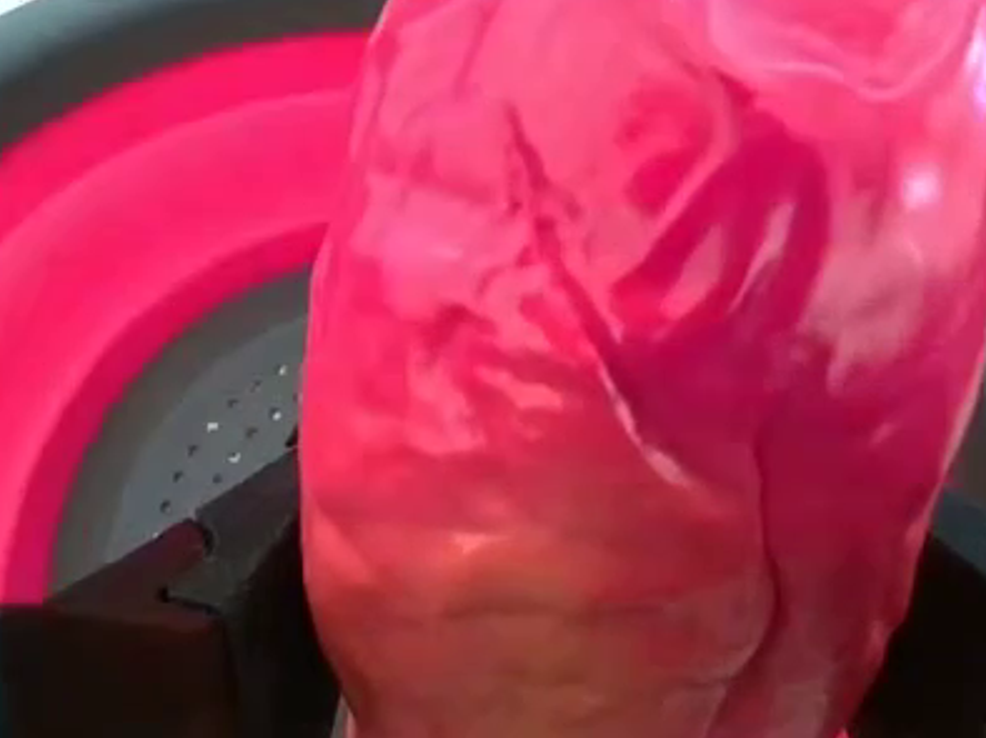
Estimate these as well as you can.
- Which image direction, right or left, takes a centred tool away from the red fruit at (669, 271)?
- Left.
- If I add a logo on one half, which half keeps it off the red fruit at (669, 271), right or left?
- Left.
